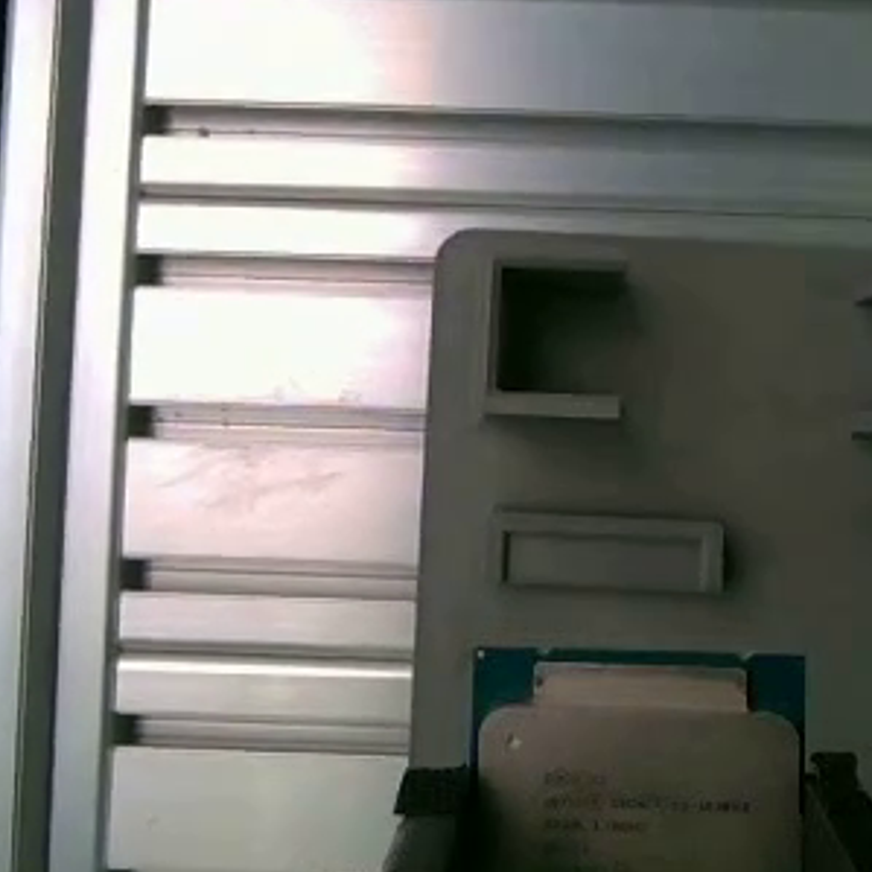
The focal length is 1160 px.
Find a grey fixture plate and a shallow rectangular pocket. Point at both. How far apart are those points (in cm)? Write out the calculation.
Grey fixture plate: at (864, 555), depth ~ 29.5 cm
Shallow rectangular pocket: at (608, 555), depth ~ 28.4 cm
Offset in the image plane ~ 6.6 cm
Depth offset = 29.5 - 28.4 = 1.1 cm
Total distance = sqrt(offset in the image plane**2 + depth offset**2) = sqrt(6.6**2 + 1.1**2) = 6.7 cm
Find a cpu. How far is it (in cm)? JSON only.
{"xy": [634, 838], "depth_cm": 15.1}
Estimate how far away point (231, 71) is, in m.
0.31
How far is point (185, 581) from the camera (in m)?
0.30
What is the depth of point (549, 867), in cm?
15.0
